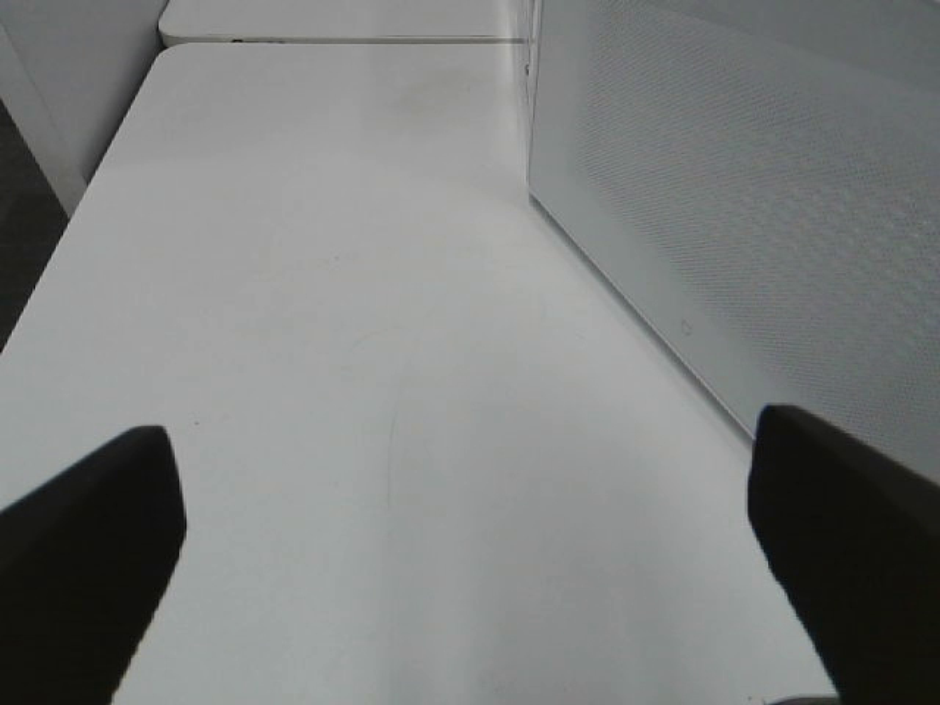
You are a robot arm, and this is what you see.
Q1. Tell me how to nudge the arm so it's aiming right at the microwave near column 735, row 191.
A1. right: 13.3 cm, up: 0.5 cm

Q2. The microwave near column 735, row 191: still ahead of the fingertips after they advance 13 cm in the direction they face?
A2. yes

